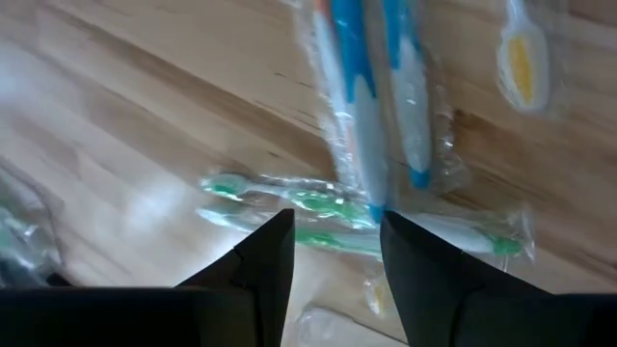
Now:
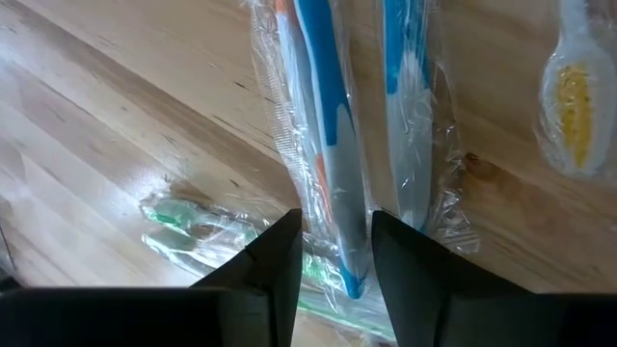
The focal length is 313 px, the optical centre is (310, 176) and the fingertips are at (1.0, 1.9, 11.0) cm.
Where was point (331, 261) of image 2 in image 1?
[360, 203]
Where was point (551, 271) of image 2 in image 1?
[524, 193]
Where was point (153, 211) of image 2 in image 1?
[210, 183]
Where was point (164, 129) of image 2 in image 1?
[215, 117]
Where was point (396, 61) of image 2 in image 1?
[397, 43]
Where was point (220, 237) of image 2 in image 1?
[265, 199]
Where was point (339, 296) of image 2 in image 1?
[368, 230]
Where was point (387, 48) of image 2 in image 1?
[388, 37]
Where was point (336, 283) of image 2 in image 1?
[365, 220]
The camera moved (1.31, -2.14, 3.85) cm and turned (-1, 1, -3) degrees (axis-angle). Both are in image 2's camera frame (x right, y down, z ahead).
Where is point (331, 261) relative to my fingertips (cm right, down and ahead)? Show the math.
Same point in image 1: (360, 203)
Lens distortion: small
Corrected for the turn = (360, 203) rotated by (1, -1, 3) degrees = (353, 200)
Shift in y = 200 - 261 = -61 px
Pixels from centre = 200 - 176 = 24 px
Depth = (focal length * move down - pixels from centre * move ahead) / shift = (313 * (-2.14) - 24 * 3.85) / (-61) = (-669.82 - 92.4) / (-61) = -762.22 / (-61) = 12.5 cm
Right of the camera = (x - centre x) * depth / focal length = (331 - 310) * 12.5 / 313 = 0.8 cm
Down from the camera = (y - centre y) * depth / focal length = (261 - 176) * 12.5 / 313 = 3.4 cm
From the fingertips = (right, down, depth) - fingertips = (0.8, 3.4, 12.5) - (1.0, 1.9, 11.0) = (-0.2, 1.5, 1.5) cm
Between the fingers? no
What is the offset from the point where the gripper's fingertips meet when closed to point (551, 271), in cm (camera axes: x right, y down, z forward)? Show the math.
Same point in image 1: (524, 193)
Lens distortion: small
Corrected for the turn = (524, 193) rotated by (1, -1, 3) degrees = (515, 198)
Shift in y = 198 - 271 = -73 px
Pixels from centre = 198 - 176 = 22 px
Depth = (focal length * move down - pixels from centre * move ahead) / shift = (313 * (-2.14) - 22 * 3.85) / (-73) = (-669.82 - 84.7) / (-73) = -754.52 / (-73) = 10.3 cm
Right of the camera ~ 8.1 cm
Down from the camera ~ 3.2 cm
From the fingertips = (right, down, depth) - fingertips = (8.1, 3.2, 10.3) - (1.0, 1.9, 11.0) = (7.1, 1.3, -0.7) cm
Between the fingers? no
